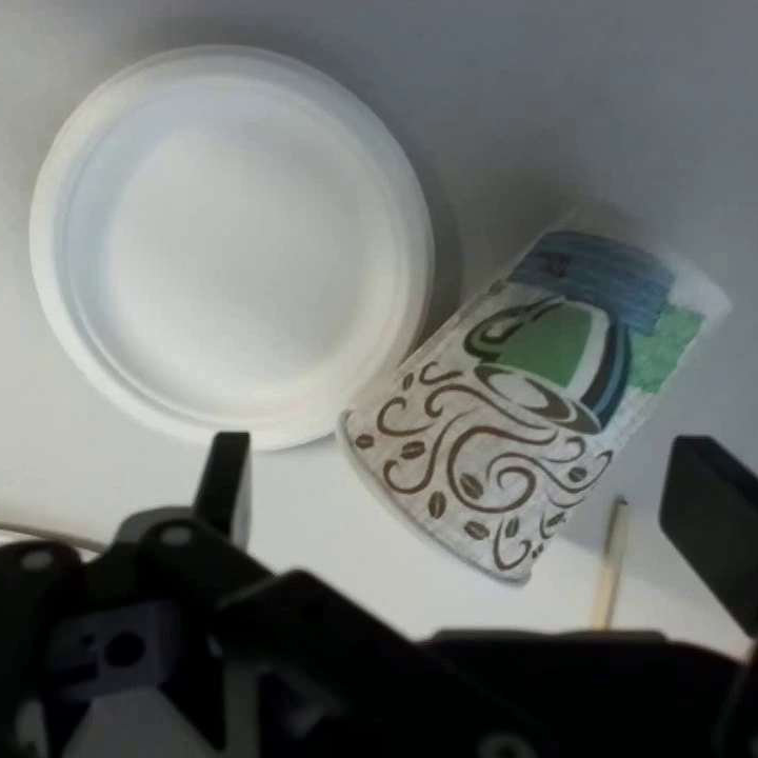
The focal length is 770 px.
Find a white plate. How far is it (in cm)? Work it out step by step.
Pixel: (234, 235)
Edges: (92, 380), (366, 106)
Size in the image = √((366 - 92)² + (380 - 106)²) = 387 px
Real size ≈ 15.1 cm
Distance = focal length · real size / size in the image = 770 · 15.1 / 387 = 30.0 cm
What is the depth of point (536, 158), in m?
0.274
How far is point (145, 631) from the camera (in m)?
0.113
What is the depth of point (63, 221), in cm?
29.5
